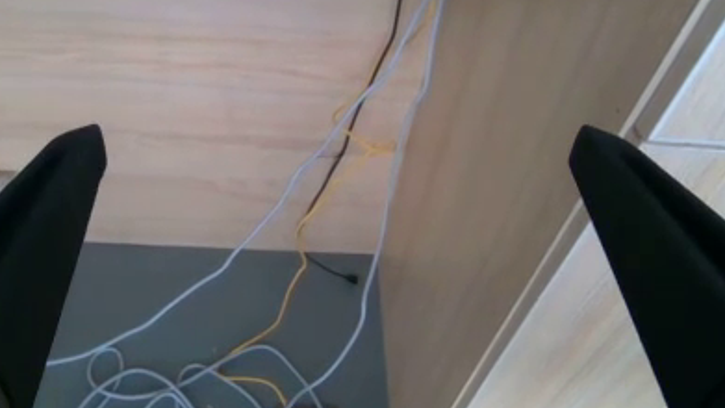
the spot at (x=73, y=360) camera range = 111.6 cm
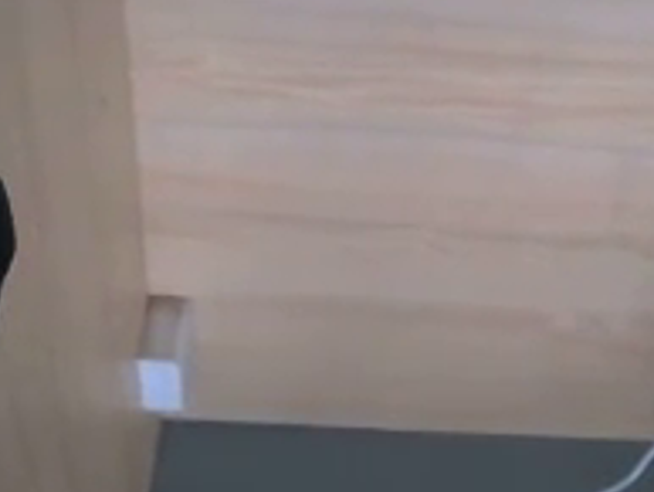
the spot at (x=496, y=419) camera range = 126.7 cm
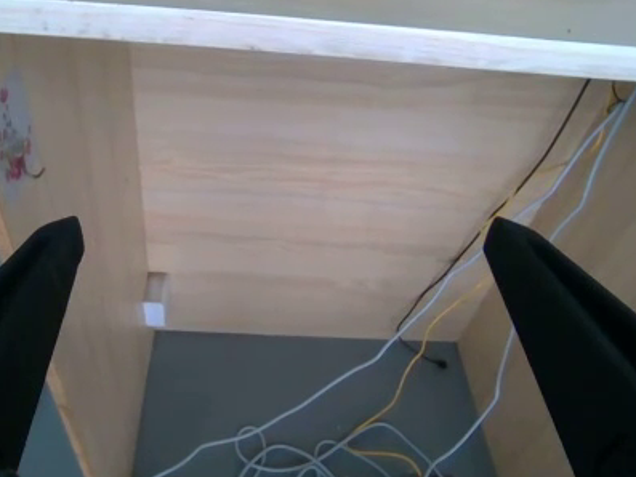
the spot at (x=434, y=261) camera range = 115.1 cm
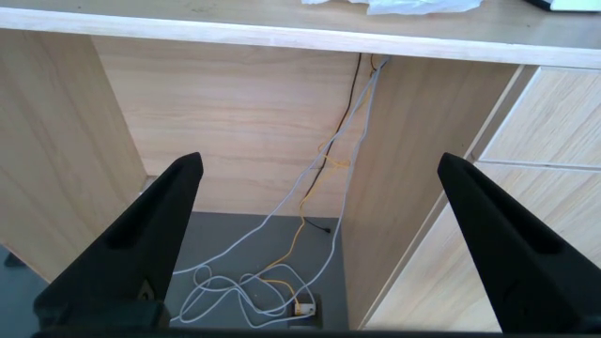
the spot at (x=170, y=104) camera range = 93.7 cm
